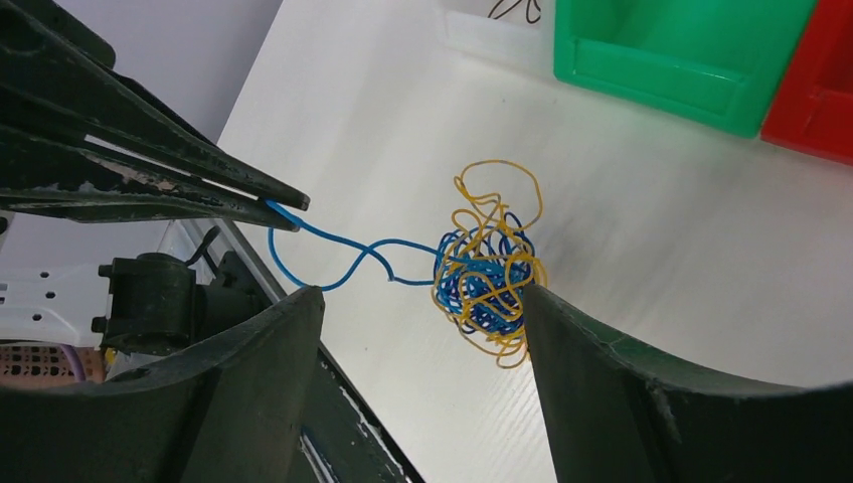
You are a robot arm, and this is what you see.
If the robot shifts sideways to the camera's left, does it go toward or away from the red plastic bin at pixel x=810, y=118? away from
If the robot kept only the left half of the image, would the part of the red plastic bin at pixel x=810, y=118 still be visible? no
